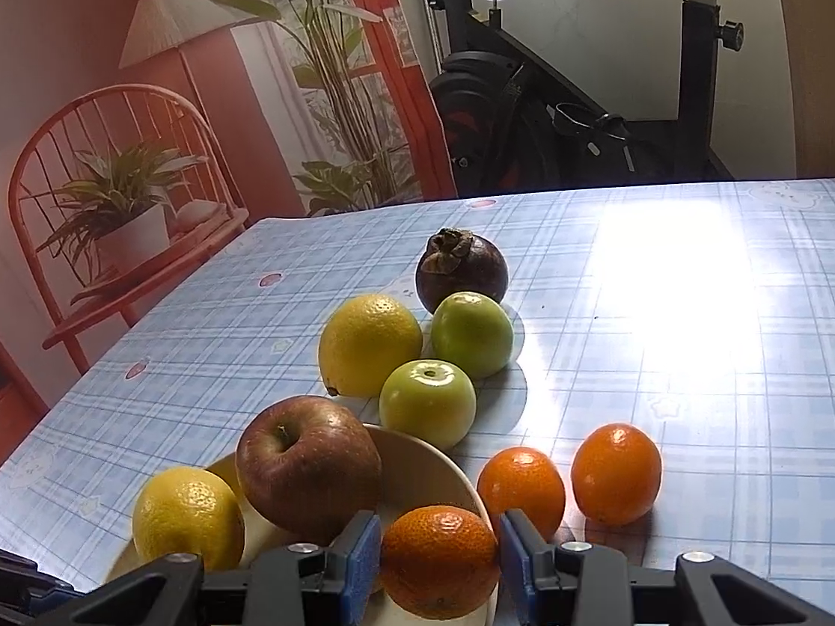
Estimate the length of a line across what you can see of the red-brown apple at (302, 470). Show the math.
True size ≈ 5.9 cm
Edges: (253, 507), (363, 426)
Size in the image = sqrt((363 - 253)^2 + (507 - 426)^2) = 137 px
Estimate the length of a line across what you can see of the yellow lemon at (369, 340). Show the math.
True size ≈ 6.3 cm
Edges: (324, 383), (405, 307)
Size in the image = sqrt((405 - 324)^2 + (383 - 307)^2) = 111 px
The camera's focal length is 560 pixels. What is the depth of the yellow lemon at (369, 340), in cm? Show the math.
Distance = focal length * true size / size in the image = 560 * 6.3 / 111 = 31.8 cm
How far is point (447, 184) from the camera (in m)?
1.288
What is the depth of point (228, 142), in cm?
94.0
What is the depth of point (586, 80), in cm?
125.8
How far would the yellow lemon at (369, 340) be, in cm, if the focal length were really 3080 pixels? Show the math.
Distance = focal length * true size / size in the image = 3080 * 6.3 / 111 = 174.8 cm
